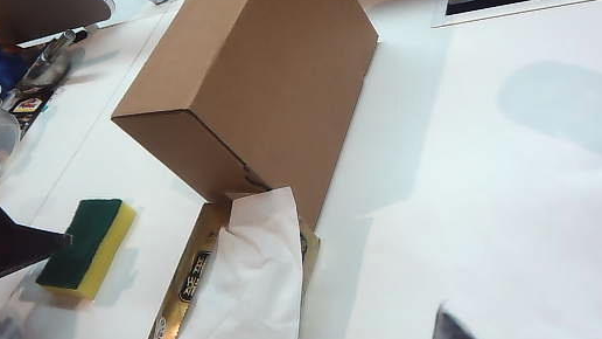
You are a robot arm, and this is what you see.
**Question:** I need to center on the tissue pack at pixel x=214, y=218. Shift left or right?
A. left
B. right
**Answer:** A

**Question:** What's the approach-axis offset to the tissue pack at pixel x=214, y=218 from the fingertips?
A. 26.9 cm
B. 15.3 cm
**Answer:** A

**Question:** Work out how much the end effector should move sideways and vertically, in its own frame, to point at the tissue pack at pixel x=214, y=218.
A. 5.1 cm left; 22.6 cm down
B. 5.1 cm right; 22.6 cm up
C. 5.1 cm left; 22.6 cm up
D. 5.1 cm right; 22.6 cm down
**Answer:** A

